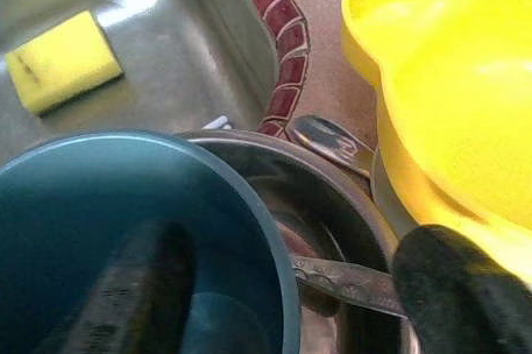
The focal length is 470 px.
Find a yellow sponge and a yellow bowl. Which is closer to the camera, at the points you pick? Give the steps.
Yellow sponge: pixel (69, 59), depth ~ 43.2 cm
Yellow bowl: pixel (494, 59), depth ~ 17.6 cm
Depths: 17.6 < 43.2
Answer: yellow bowl
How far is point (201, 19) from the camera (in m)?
0.438
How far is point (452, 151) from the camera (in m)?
0.168
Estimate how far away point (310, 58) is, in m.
0.229
